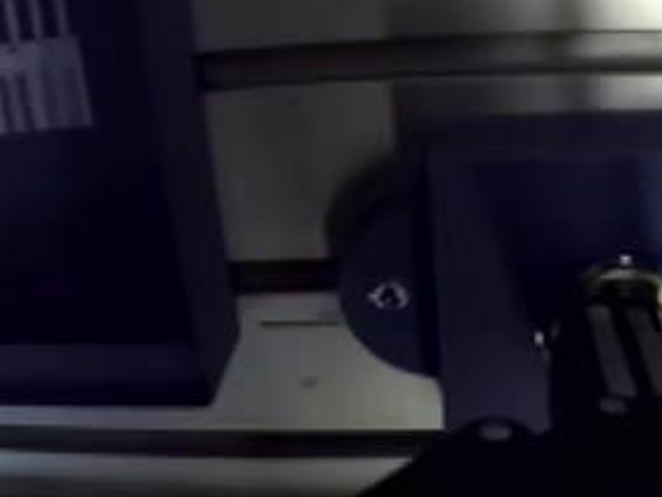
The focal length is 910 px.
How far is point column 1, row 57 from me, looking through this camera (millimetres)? approximately 188 millimetres
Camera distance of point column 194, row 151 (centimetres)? approximately 18.7 centimetres
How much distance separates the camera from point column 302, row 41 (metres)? approximately 0.184 metres
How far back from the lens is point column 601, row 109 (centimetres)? approximately 17.9 centimetres
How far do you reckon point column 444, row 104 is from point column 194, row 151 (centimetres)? approximately 5.3 centimetres
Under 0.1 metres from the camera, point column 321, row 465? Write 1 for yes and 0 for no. 0
